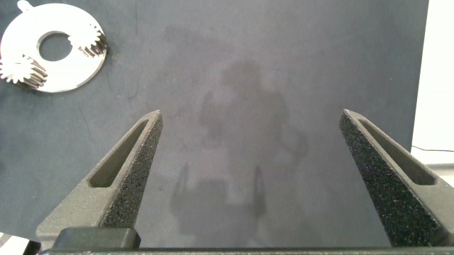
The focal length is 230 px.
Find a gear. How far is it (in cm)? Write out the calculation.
Position in the image: (23, 71)
Edges: (22, 86), (24, 55)
Size in pixels = √((24 - 22)² + (86 - 55)²) = 31 px
Physical size ≈ 4.2 cm
Depth = focal length · physical size / size in pixels = 230 · 4.2 / 31 = 31.2 cm
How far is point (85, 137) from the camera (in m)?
0.323
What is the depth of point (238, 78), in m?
0.364
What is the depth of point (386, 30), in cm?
41.2
